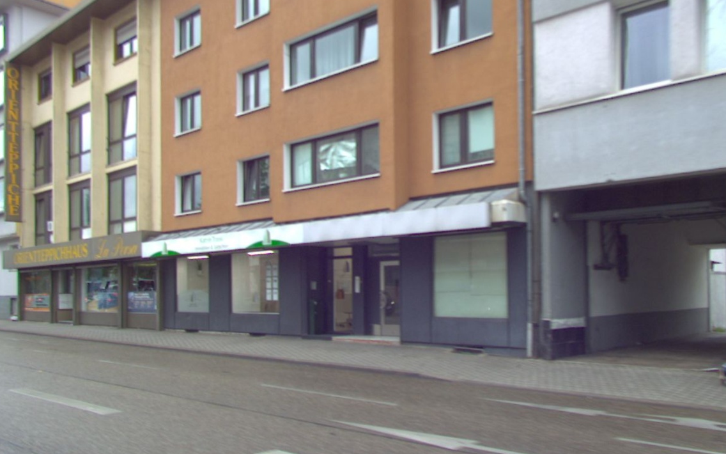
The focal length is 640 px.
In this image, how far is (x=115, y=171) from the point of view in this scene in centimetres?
2625

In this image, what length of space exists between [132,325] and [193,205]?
5.76m

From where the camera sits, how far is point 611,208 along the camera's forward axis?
545 inches

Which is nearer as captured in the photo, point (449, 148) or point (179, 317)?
point (449, 148)

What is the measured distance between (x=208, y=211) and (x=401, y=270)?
6913 mm

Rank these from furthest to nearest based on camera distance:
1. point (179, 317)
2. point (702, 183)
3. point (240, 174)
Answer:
1. point (179, 317)
2. point (240, 174)
3. point (702, 183)

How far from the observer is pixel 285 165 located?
1800 cm

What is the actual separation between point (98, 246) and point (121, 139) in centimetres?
507

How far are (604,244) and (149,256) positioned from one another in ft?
48.4

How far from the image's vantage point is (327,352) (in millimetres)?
15318

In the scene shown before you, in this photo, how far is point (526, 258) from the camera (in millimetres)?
13360

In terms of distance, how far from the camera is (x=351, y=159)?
16.6 m

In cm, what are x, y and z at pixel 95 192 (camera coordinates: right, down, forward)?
(-1100, -134, 2667)

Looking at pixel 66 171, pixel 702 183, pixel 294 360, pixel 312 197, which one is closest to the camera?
pixel 702 183

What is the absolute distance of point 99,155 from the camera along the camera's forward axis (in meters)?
26.9

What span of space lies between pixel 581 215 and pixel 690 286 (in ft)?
30.0

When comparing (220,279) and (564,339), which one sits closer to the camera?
(564,339)

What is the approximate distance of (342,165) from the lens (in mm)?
16912

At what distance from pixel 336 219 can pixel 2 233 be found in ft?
82.7

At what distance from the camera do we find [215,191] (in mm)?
21094

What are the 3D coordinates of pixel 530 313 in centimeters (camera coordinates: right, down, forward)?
(352, 177, 1324)

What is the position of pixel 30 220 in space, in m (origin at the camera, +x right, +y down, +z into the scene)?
(-16.42, -0.26, 31.96)

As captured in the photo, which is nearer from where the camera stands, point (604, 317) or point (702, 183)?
point (702, 183)
